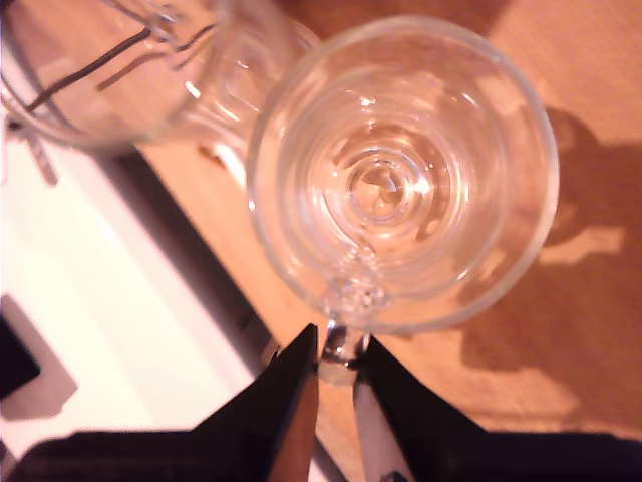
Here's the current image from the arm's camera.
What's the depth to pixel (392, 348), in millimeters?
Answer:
264 mm
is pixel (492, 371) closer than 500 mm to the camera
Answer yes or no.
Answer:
Yes
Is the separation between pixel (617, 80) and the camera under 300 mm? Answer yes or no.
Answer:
Yes
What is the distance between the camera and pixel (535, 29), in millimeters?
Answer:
215 mm
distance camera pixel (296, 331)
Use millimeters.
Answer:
273 mm
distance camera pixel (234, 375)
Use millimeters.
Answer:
288 mm
